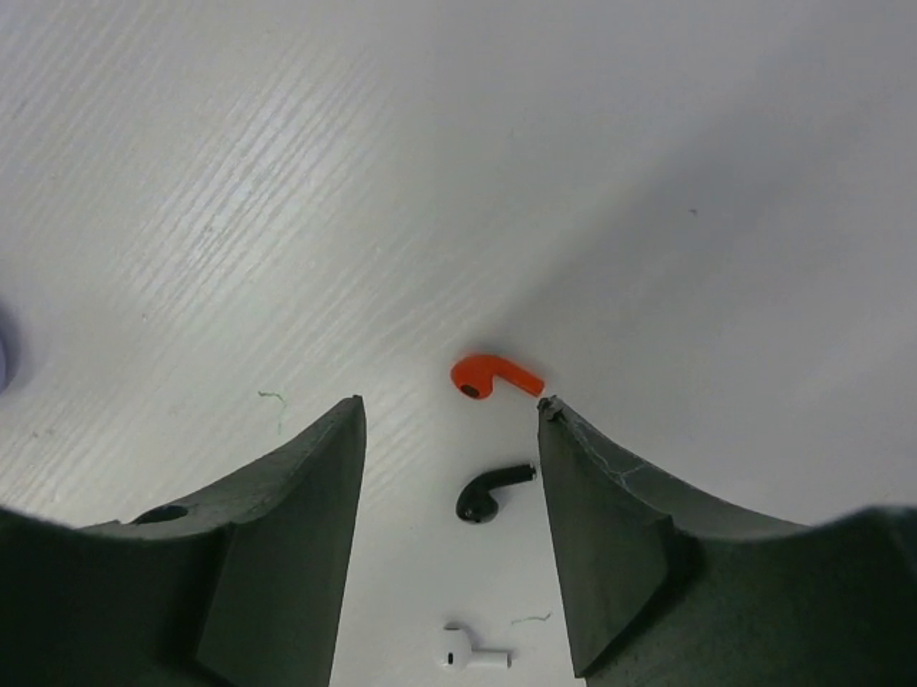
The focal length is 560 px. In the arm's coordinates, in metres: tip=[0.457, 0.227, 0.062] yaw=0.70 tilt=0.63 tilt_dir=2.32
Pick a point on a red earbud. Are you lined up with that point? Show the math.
Red earbud: pixel (479, 371)
Going straight down, the gripper lands at: (457, 362)
Error right in the picture ≈ 0.008 m
Error up in the picture ≈ -0.003 m
Picture right, in the arm's axes = (cos(yaw), sin(yaw)) = (cos(0.70), sin(0.70)) = (0.765, 0.644)
Picture up, in the arm's axes = (-sin(yaw), cos(yaw)) = (-0.644, 0.765)
Move = error right × picture right + error up × picture up = 0.008 × (0.765, 0.644) + (-0.003) × (-0.644, 0.765) = (0.008, 0.003) m
Goal = tip + move = (0.457, 0.227) + (0.008, 0.003) = (0.465, 0.230) m
Distance to move = √(0.008² + 0.003²) = 0.009 m
Lined up (within 0.02 m)? 0.009 < 0.02, so yes
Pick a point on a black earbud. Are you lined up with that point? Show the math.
Black earbud: pixel (477, 498)
Going straight down, the gripper lands at: (457, 362)
Error right in the picture ≈ 0.007 m
Error up in the picture ≈ -0.052 m
Picture right, in the arm's axes = (cos(yaw), sin(yaw)) = (cos(0.70), sin(0.70)) = (0.765, 0.644)
Picture up, in the arm's axes = (-sin(yaw), cos(yaw)) = (-0.644, 0.765)
Move = error right × picture right + error up × picture up = 0.007 × (0.765, 0.644) + (-0.052) × (-0.644, 0.765) = (0.039, -0.035) m
Goal = tip + move = (0.457, 0.227) + (0.039, -0.035) = (0.496, 0.192) m
Distance to move = √(0.039² + (-0.035)²) = 0.052 m
Lined up (within 0.02 m)? 0.052 ≥ 0.02, so no
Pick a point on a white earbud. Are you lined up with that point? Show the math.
White earbud: pixel (473, 657)
Going straight down, the gripper lands at: (457, 362)
Error right in the picture ≈ 0.007 m
Error up in the picture ≈ -0.129 m
Picture right, in the arm's axes = (cos(yaw), sin(yaw)) = (cos(0.70), sin(0.70)) = (0.765, 0.644)
Picture up, in the arm's axes = (-sin(yaw), cos(yaw)) = (-0.644, 0.765)
Move = error right × picture right + error up × picture up = 0.007 × (0.765, 0.644) + (-0.129) × (-0.644, 0.765) = (0.088, -0.094) m
Goal = tip + move = (0.457, 0.227) + (0.088, -0.094) = (0.545, 0.133) m
Distance to move = √(0.088² + (-0.094)²) = 0.129 m
Lined up (within 0.02 m)? 0.129 ≥ 0.02, so no
